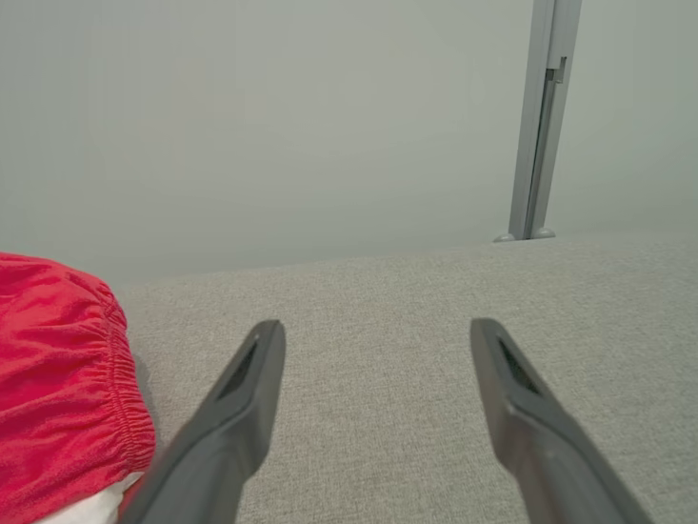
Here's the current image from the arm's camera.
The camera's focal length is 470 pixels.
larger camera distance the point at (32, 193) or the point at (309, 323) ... the point at (32, 193)
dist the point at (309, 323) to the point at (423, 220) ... 44.8 cm
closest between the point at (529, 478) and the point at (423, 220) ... the point at (529, 478)
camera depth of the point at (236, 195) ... 71.7 cm
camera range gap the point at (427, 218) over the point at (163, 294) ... 33.1 cm
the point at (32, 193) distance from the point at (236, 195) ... 28.3 cm
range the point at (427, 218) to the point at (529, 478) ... 69.6 cm
